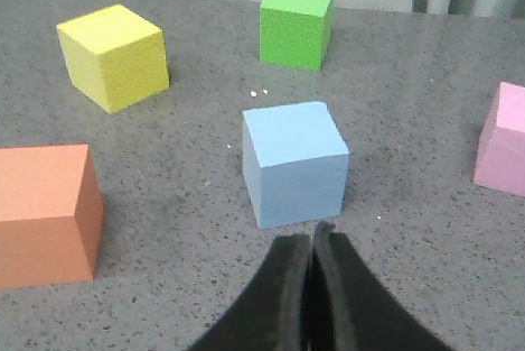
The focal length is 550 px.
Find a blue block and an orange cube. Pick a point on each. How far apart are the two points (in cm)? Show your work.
Blue block: pixel (294, 151), depth ≈ 35.1 cm
Orange cube: pixel (29, 221), depth ≈ 29.6 cm
Gap in the image plane ≈ 14.5 cm
Depth gap = 35.1 − 29.6 = 5.5 cm
Distance = √(gap in the image plane² + depth gap²) = √(14.5² + 5.5²) = 15.5 cm
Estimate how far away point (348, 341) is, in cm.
7.6
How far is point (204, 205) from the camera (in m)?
0.39
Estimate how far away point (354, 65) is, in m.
0.54
